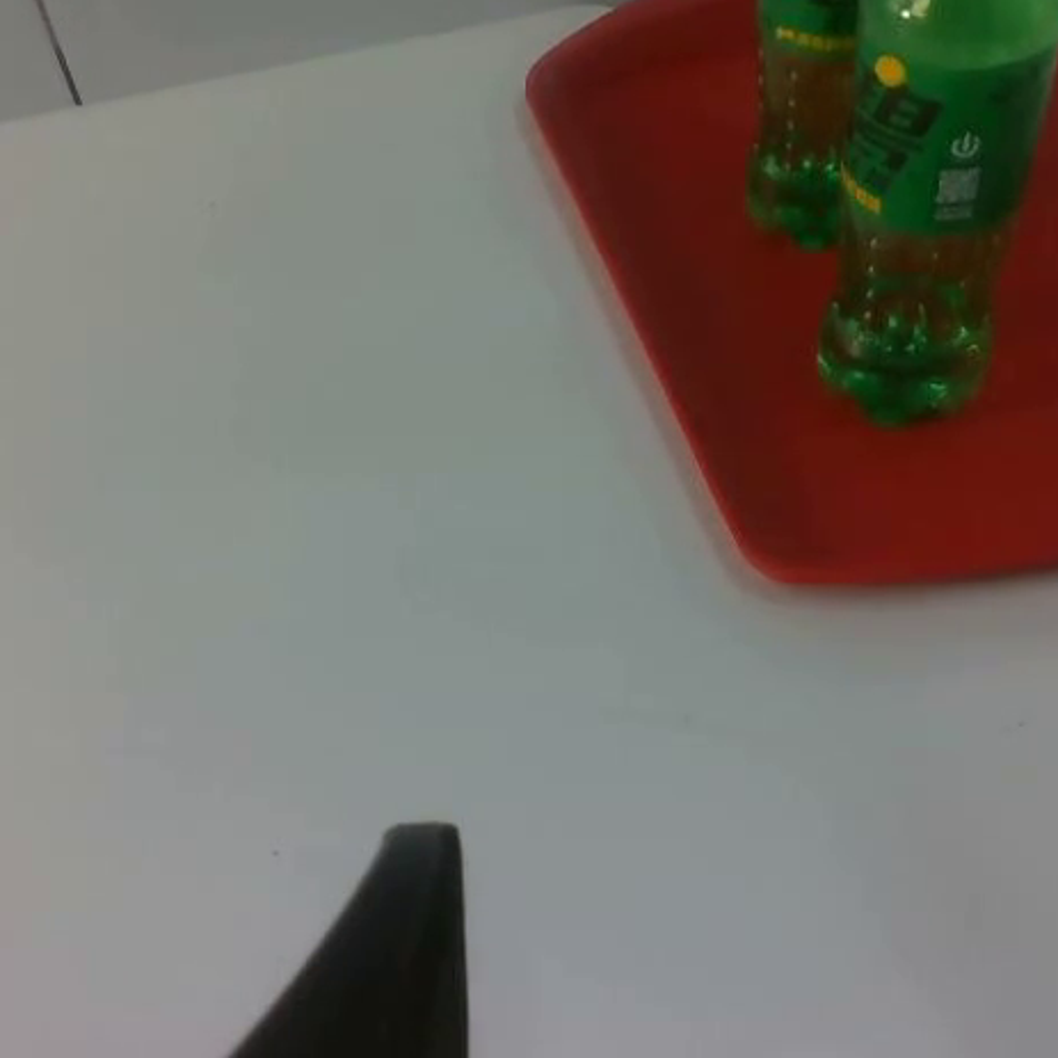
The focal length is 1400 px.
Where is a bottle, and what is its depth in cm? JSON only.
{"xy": [958, 35], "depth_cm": 41.0}
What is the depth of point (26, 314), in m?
0.628
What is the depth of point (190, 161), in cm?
69.1
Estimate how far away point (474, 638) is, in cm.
49.2
